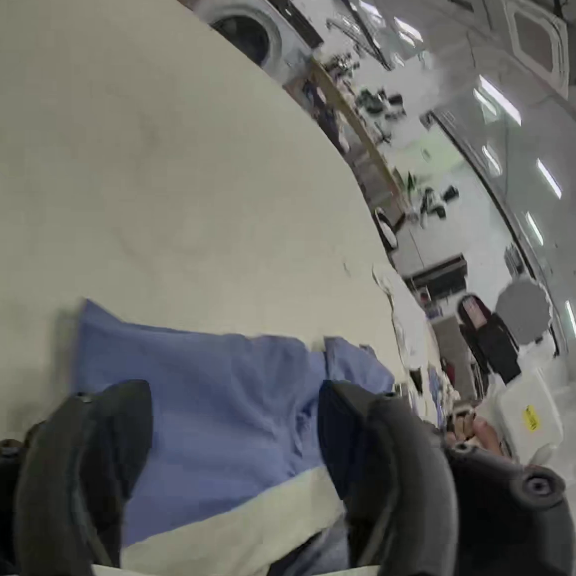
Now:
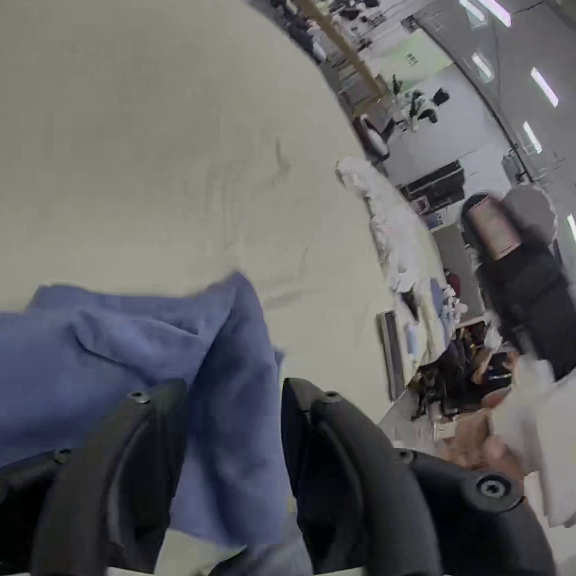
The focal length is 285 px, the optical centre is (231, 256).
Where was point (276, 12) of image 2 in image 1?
[309, 101]
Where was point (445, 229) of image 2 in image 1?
[444, 320]
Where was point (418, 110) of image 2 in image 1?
[429, 206]
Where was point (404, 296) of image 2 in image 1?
[413, 375]
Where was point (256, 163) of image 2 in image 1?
[336, 271]
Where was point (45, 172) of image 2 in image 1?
[259, 271]
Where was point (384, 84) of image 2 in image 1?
[400, 179]
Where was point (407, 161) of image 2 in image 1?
[414, 254]
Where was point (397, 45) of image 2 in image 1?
[414, 141]
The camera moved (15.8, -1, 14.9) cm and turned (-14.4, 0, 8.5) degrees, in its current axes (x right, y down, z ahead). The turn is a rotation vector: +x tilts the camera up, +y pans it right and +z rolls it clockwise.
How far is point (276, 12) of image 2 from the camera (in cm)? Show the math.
In image 1: (309, 101)
Lens distortion: too large to triangulate
Estimated depth ≈ 459.0 cm
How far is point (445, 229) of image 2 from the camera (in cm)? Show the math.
In image 1: (444, 320)
Lens distortion: too large to triangulate
Estimated depth ≈ 275.3 cm
